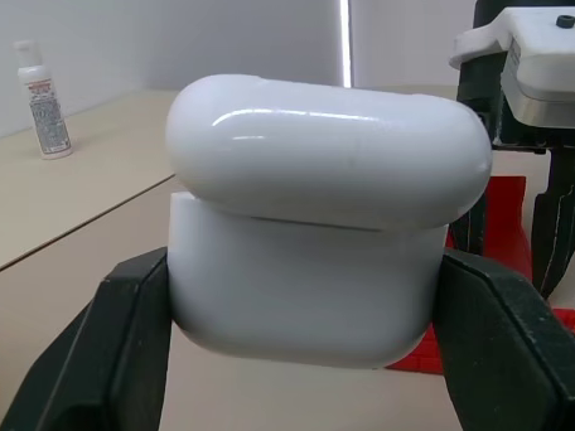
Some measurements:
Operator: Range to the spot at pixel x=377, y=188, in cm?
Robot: 7.2
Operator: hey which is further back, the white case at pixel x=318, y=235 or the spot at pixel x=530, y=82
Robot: spot at pixel x=530, y=82
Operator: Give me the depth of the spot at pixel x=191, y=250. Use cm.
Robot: 8.5
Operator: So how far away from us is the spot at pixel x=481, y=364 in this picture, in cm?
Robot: 7.7
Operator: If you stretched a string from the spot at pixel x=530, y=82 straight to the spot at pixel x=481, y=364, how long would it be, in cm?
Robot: 10.6
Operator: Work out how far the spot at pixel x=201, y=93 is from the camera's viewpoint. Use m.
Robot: 0.073
